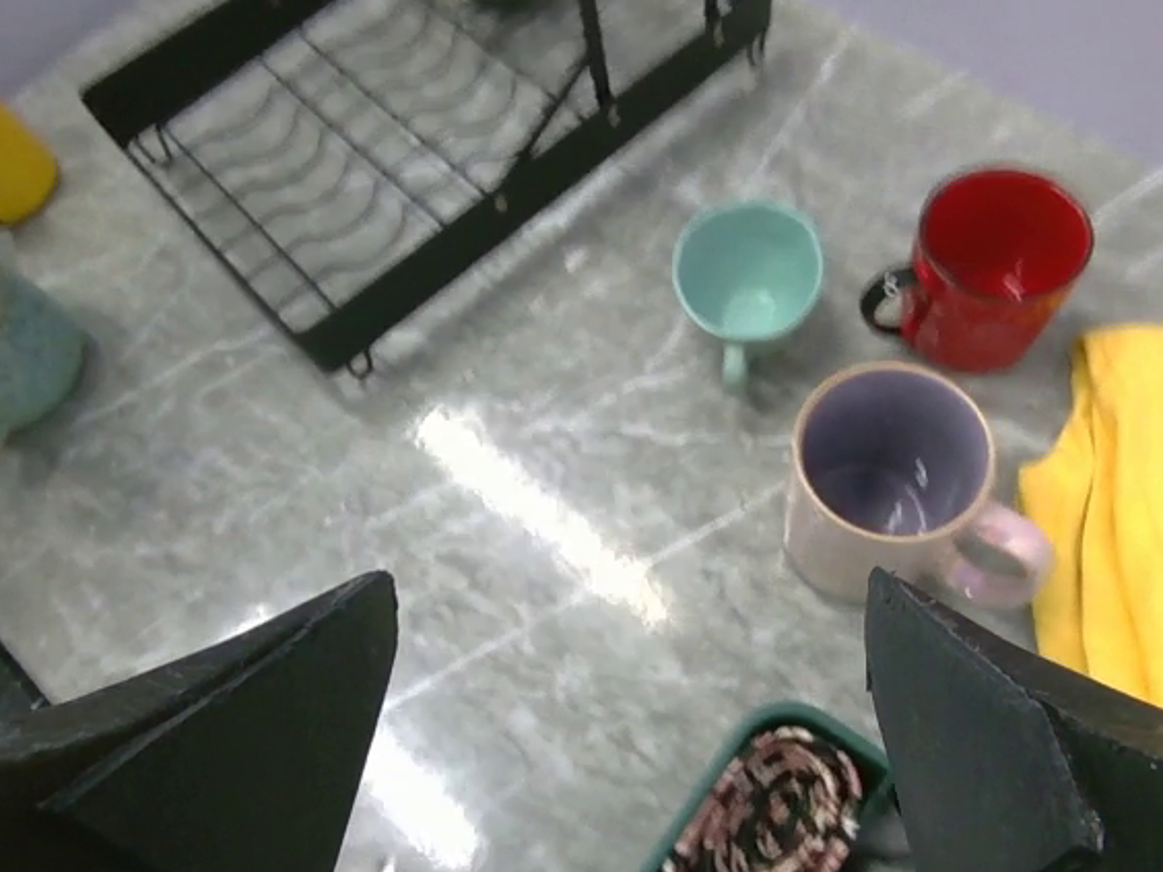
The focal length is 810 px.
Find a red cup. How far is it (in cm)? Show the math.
Position in the image: (1003, 246)
Opposite edges: (920, 225), (1050, 315)
Size in the image = sqrt((1050 - 920)^2 + (315 - 225)^2) = 158 px
Actual size: about 8.4 cm
Depth = focal length * actual size / size in the image = 810 * 8.4 / 158 = 43.1 cm
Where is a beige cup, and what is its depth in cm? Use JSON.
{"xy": [893, 452], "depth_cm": 41.4}
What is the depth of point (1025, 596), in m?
0.375
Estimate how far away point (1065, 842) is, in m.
0.074
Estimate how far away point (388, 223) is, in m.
0.576
